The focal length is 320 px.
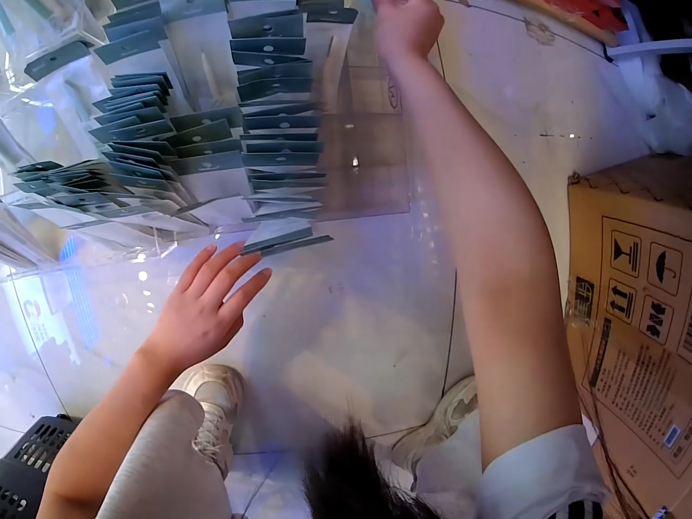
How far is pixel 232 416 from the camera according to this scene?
443mm

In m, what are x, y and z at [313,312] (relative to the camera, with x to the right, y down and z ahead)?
(-0.048, 0.080, 0.476)

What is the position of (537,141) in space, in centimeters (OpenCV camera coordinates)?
(35.5, -20.7, 48.1)

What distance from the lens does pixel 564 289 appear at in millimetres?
591

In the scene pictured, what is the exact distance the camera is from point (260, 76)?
8.27 inches

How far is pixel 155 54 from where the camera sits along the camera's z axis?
0.693 feet

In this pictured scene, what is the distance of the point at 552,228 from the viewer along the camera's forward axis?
1.778ft

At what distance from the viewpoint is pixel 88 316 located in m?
2.13

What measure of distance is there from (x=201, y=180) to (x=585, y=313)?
72.0 cm

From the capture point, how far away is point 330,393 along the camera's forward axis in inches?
20.48

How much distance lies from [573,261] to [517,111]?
1.056 feet

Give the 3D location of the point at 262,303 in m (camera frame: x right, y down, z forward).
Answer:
(-0.120, 0.064, 0.457)

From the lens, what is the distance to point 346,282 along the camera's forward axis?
47.6 centimetres

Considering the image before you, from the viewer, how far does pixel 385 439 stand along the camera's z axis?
588 millimetres
